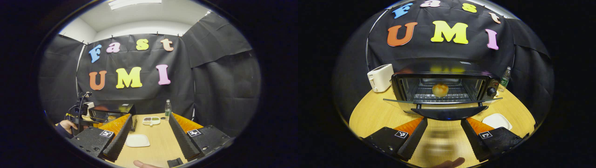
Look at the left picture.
depth to the bare white plate at x=137, y=140:
0.342 metres
depth to the bottle at x=168, y=108:
0.607 metres
depth to the spot at pixel x=102, y=105:
0.553 metres
depth to the oven at x=111, y=112:
0.427 metres
depth to the spot at pixel x=161, y=91:
0.956 metres
depth to the spot at pixel x=176, y=64:
0.988 metres
